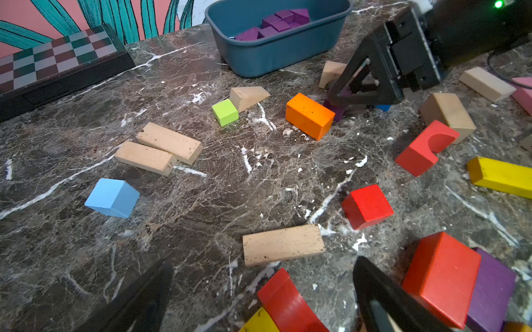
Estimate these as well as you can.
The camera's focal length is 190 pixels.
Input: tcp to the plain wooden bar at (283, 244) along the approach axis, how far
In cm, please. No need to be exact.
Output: 6
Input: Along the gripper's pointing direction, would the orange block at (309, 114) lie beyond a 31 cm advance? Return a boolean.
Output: false
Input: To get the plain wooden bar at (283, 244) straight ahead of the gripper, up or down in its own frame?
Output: down
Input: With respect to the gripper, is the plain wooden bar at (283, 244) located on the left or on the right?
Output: right
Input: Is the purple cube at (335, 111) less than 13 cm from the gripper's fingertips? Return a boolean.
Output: false
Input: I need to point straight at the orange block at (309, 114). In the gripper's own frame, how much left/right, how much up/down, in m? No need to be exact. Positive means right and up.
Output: [+0.06, +0.03]
